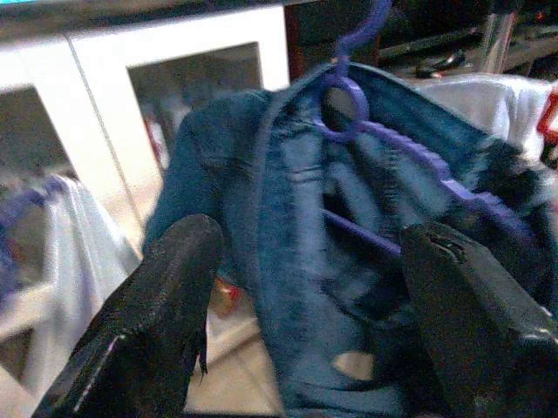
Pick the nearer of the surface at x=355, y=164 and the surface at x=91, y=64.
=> The surface at x=355, y=164 is closer to the camera.
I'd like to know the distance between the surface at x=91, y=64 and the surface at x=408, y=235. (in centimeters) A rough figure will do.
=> Straight line: 62 cm.
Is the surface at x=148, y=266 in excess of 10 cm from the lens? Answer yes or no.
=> no
